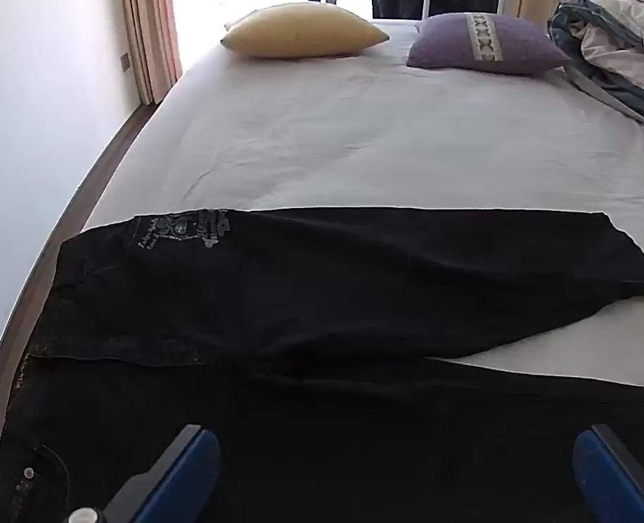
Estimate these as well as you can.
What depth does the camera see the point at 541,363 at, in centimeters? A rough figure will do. ~36 cm
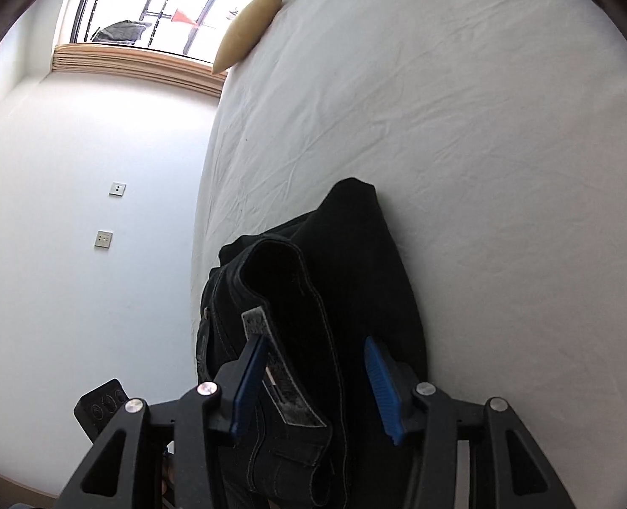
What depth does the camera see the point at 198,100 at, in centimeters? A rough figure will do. ~185 cm
